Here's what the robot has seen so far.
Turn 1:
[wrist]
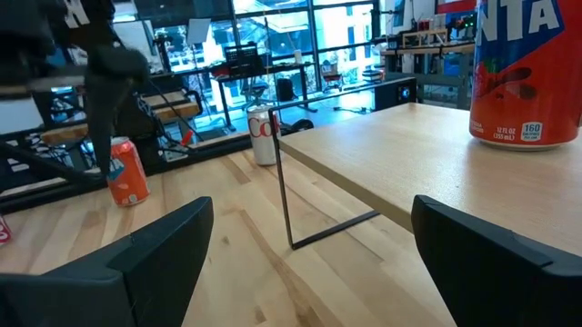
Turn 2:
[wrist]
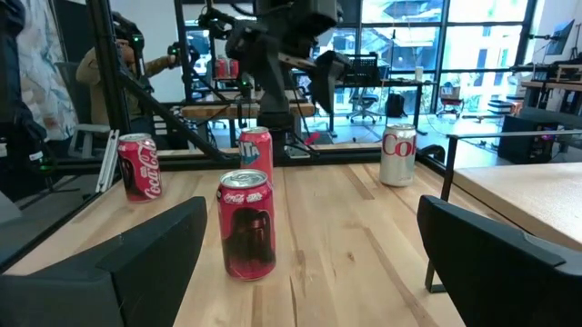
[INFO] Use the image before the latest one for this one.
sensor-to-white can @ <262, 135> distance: 645 millimeters
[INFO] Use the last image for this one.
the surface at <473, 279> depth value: 85 millimeters
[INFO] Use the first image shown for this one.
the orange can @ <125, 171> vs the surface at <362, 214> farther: The orange can @ <125, 171>
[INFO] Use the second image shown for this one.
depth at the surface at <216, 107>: 2184 millimeters
